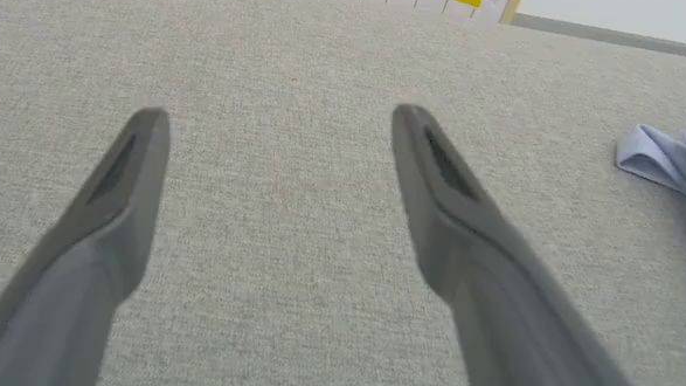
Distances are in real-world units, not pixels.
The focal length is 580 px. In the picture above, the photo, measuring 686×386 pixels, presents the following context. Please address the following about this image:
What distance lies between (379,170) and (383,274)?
53 mm

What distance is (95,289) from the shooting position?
7.3 cm

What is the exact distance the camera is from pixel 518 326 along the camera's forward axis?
0.07 meters

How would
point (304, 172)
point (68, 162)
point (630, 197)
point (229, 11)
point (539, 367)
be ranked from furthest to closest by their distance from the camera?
point (229, 11)
point (630, 197)
point (304, 172)
point (68, 162)
point (539, 367)

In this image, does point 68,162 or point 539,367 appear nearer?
point 539,367

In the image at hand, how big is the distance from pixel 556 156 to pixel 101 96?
0.22m

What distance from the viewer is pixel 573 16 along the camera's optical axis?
1.14 meters

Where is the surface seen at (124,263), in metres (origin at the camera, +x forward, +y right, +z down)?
(0.080, -0.031, 0.010)

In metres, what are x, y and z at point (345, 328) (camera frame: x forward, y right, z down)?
(0.199, 0.000, 0.043)

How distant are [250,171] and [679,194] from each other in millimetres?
208

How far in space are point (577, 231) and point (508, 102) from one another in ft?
0.30

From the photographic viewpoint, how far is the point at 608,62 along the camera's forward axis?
16.04 inches

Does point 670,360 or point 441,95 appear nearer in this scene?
point 670,360

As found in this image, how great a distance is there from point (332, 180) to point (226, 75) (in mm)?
82

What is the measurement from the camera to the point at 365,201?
23.9cm

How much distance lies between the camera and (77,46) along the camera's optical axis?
0.868 ft

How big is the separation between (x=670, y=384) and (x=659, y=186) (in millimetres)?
113

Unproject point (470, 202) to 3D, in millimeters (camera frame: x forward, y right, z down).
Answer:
(88, 18, 1)

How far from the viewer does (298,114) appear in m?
0.27

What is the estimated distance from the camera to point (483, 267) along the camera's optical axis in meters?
0.08

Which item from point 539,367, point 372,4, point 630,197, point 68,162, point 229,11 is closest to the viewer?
point 539,367

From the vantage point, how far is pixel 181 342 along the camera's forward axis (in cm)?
17.9
